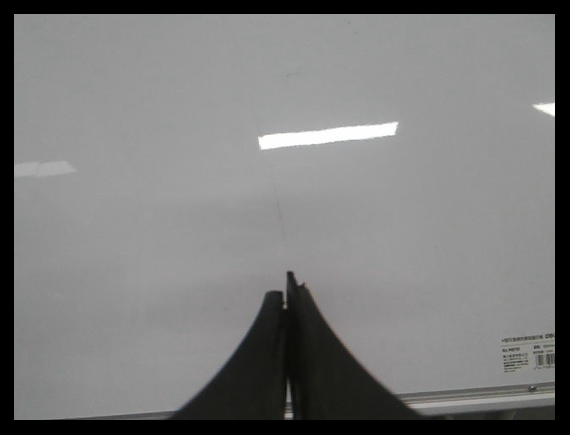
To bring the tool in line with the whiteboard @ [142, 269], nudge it left.
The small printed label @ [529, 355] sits 29.4cm from the gripper's fingertips.
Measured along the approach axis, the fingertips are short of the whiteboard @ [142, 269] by 18.9cm.
